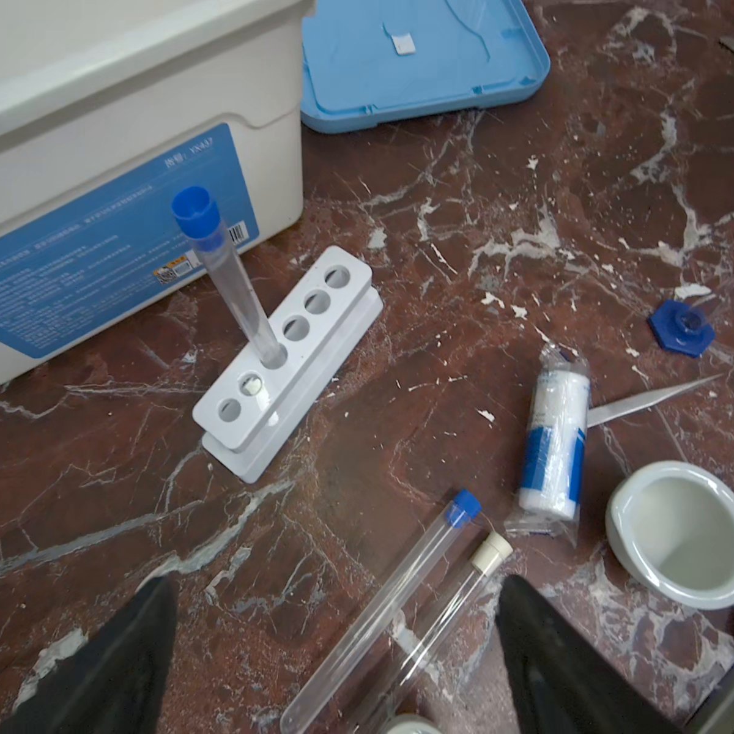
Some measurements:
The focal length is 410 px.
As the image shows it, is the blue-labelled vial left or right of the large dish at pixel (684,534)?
Left
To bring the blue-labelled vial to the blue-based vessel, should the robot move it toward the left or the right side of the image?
Right
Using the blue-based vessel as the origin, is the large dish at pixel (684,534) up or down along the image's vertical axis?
Down
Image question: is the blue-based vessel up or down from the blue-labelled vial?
Up
